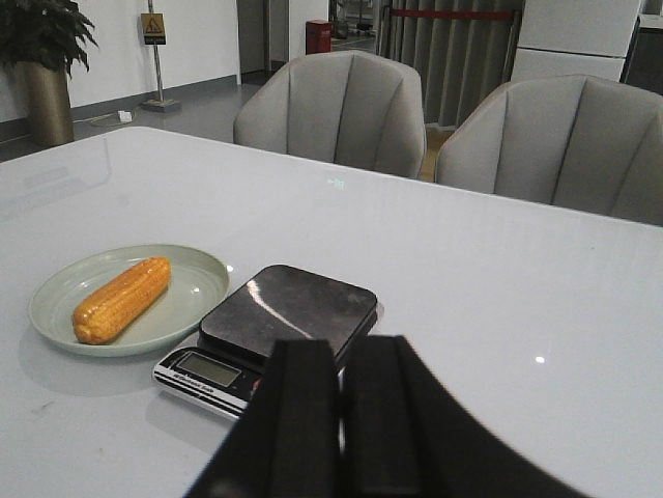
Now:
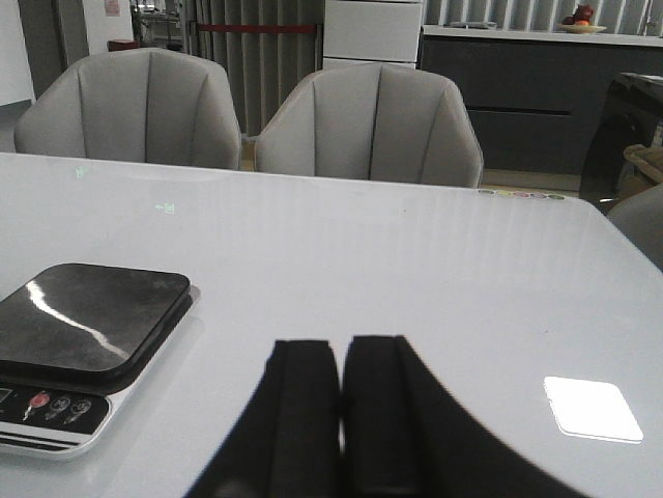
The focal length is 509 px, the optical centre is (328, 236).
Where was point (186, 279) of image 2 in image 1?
[374, 297]
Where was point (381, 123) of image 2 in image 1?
[577, 140]
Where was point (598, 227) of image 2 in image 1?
out of view
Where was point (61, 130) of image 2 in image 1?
[270, 123]
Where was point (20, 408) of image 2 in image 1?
[247, 388]
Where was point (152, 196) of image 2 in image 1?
[344, 200]
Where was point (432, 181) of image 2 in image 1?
[628, 209]
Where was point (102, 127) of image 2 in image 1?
[302, 122]
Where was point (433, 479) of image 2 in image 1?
on the gripper
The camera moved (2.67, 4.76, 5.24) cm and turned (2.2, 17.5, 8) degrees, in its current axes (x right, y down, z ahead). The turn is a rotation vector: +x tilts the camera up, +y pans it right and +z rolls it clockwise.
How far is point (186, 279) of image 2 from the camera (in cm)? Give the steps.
Match in image 1: (374, 297)
Lens distortion: small
Without the rotation = (374, 297) rotated by (-2.2, -17.5, -8) degrees = (227, 322)
Shift in y = 322 - 279 = 43 px
Pixels from centre = 322 - 236 = 86 px
Depth = (focal length × move down - pixels from centre × move ahead) / shift = (509 × 4.76 - 86 × 5.24) / 43 = (2422.84 - 450.64) / 43 = 1972.2 / 43 = 45.9 cm
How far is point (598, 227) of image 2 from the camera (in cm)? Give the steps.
Match in image 1: out of view, so can't triangulate
Depth by eye ≈ 71.6 cm
